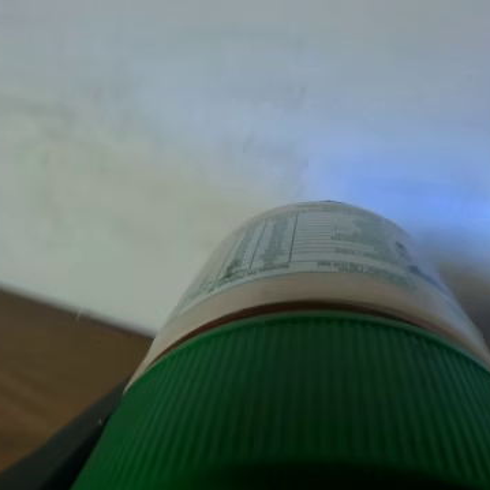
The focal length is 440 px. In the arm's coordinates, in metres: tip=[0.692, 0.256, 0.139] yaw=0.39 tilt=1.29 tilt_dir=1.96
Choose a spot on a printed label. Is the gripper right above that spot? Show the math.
Printed label: at (309, 253)
Going straight down, the gripper lands at: (303, 406)
Gap right in the image ≈ 0.000 m
Gap up in the image ≈ 0.015 m
Image right, in the arm's axes = (cos(yaw), sin(yaw)) = (cos(0.39), sin(0.39)) = (0.925, 0.380)
Image up, in the arm's axes = (-sin(yaw), cos(yaw)) = (-0.380, 0.925)
Move = gap right × image right + gap up × image up = 0.000 × (0.925, 0.380) + 0.015 × (-0.380, 0.925) = (-0.006, 0.014) m
Target = tip + move = (0.692, 0.256) + (-0.006, 0.014) = (0.686, 0.270) m
Length of the move = √((-0.006)² + 0.014²) = 0.015 m
Lined up (within 0.02 m)? 0.015 < 0.02, so yes
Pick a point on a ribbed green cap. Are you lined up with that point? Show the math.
Ribbed green cap: at (315, 396)
Going straight down, the gripper lands at: (303, 406)
Gap right in the image ≈ 0.001 m
Gap up in the image ≈ -0.020 m, ignoring height (the point only appears above the landing spot because of the viewpoint)
Image right, in the arm's axes = (cos(yaw), sin(yaw)) = (cos(0.39), sin(0.39)) = (0.925, 0.380)
Image up, in the arm's axes = (-sin(yaw), cos(yaw)) = (-0.380, 0.925)
Move = gap right × image right + gap up × image up = 0.001 × (0.925, 0.380) + (-0.020) × (-0.380, 0.925) = (0.009, -0.018) m
Target = tip + move = (0.692, 0.256) + (0.009, -0.018) = (0.701, 0.238) m
Length of the move = √(0.009² + (-0.018)²) = 0.02012 m
Lined up (within 0.02 m)? 0.02012 ≥ 0.02, so no
